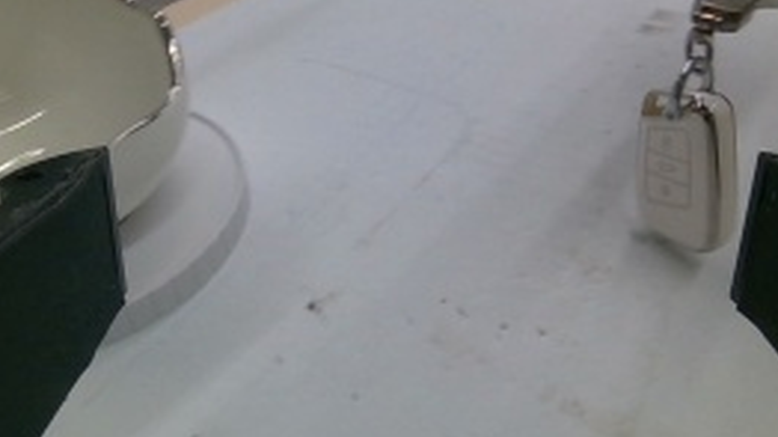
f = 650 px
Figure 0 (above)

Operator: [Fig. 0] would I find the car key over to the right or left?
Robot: right
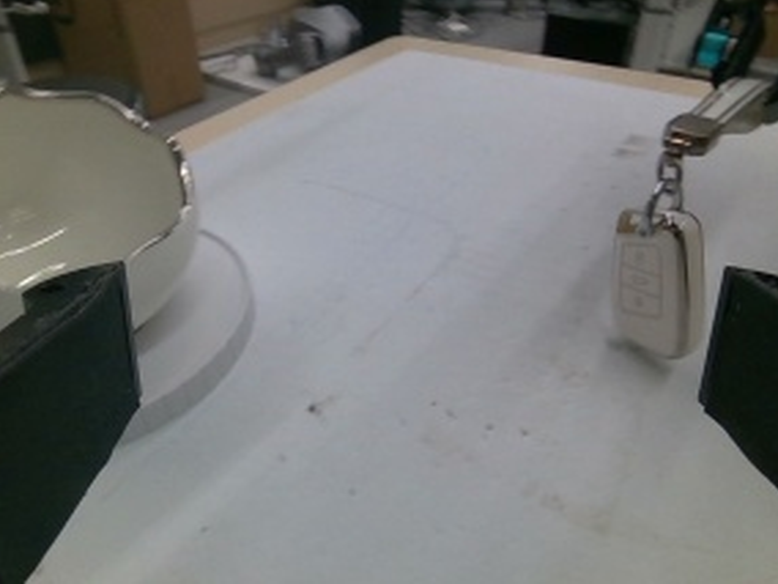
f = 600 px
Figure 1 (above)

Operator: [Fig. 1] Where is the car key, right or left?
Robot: right
